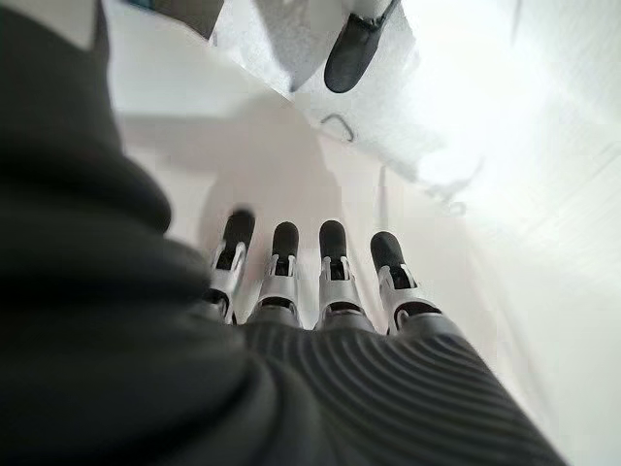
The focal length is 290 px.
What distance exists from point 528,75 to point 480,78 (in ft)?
0.207

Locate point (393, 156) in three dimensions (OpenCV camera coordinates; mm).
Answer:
(191, -139, 514)

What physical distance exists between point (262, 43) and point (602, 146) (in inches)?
22.11

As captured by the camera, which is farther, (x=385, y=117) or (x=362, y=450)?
(x=385, y=117)

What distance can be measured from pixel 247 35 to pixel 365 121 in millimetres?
254

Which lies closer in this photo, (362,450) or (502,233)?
(362,450)

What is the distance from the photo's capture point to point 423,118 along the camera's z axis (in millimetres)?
483

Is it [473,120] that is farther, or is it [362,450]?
[473,120]

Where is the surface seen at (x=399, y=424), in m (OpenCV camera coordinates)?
(0.021, 0.034, 0.052)

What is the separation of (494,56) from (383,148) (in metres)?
0.196

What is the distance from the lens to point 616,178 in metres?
0.436

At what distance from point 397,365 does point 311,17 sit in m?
0.564

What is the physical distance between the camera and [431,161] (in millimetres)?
501

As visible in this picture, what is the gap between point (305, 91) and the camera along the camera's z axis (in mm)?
515

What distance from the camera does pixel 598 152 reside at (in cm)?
43.3

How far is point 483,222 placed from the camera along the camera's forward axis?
0.509 m

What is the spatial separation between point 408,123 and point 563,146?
231 millimetres

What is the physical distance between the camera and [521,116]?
0.445 m

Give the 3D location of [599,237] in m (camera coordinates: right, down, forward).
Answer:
(0.516, 0.003, 0.468)

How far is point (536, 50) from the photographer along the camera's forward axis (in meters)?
0.412

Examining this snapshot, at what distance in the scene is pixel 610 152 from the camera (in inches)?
16.88
